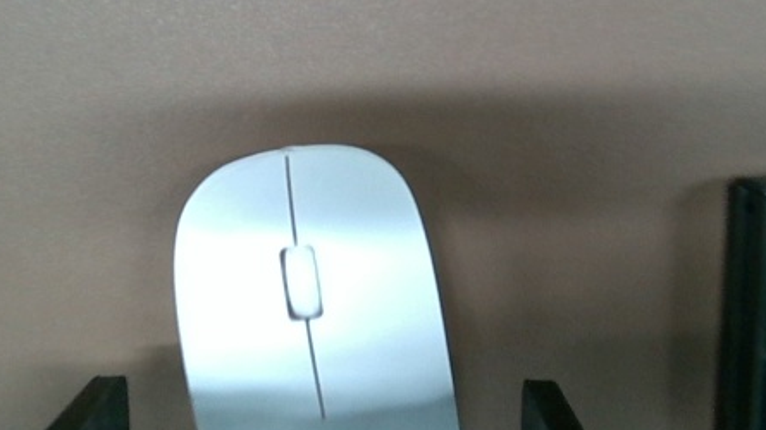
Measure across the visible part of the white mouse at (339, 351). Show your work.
True size: about 5.9 cm
Edges: (186, 373), (444, 337)
Size in pixels = sqrt((444 - 186)^2 + (373 - 337)^2) = 260 px
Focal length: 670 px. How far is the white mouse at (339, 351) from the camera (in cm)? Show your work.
Depth = focal length * true size / size in pixels = 670 * 5.9 / 260 = 15.2 cm
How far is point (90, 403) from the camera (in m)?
0.136
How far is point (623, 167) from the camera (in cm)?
16.3
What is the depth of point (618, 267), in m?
0.168
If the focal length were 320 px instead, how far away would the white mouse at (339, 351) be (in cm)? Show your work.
Depth = focal length * true size / size in pixels = 320 * 5.9 / 260 = 7.3 cm
